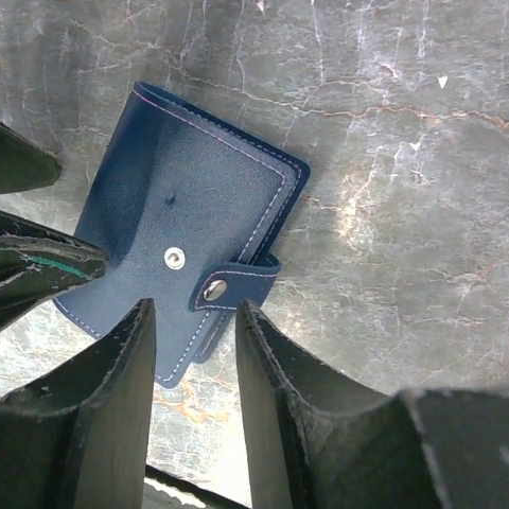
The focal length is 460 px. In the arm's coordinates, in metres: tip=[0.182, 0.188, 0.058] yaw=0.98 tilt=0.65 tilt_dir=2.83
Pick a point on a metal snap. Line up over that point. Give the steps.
Metal snap: at (216, 288)
Spot straight below the gripper: (206, 289)
Gap right in the image: about 0.003 m
Gap up in the image: about -0.001 m
Image right, in the arm's axes = (cos(yaw), sin(yaw)) = (cos(0.98), sin(0.98)) = (0.557, 0.830)
Image up, in the arm's axes = (-sin(yaw), cos(yaw)) = (-0.830, 0.557)
Move = gap right * image right + gap up * image up = 0.003 * (0.557, 0.830) + (-0.001) * (-0.830, 0.557) = (0.003, 0.002) m
Goal = tip + move = (0.182, 0.188) + (0.003, 0.002) = (0.185, 0.190) m
Length of the move = sqrt(0.003^2 + 0.002^2) = 0.004 m
Lined up before moving (within 0.02 m)? 0.004 < 0.02, so yes
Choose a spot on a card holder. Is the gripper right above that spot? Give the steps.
Card holder: at (197, 188)
Spot straight below the gripper: (206, 289)
Gap right in the image: about -0.008 m
Gap up in the image: about 0.035 m
Image right, in the arm's axes = (cos(yaw), sin(yaw)) = (cos(0.98), sin(0.98)) = (0.557, 0.830)
Image up, in the arm's axes = (-sin(yaw), cos(yaw)) = (-0.830, 0.557)
Move = gap right * image right + gap up * image up = -0.008 * (0.557, 0.830) + 0.035 * (-0.830, 0.557) = (-0.034, 0.013) m
Goal = tip + move = (0.182, 0.188) + (-0.034, 0.013) = (0.148, 0.201) m
Length of the move = sqrt((-0.034)^2 + 0.013^2) = 0.036 m
Lined up (within 0.02 m)? 0.036 >= 0.02, so no
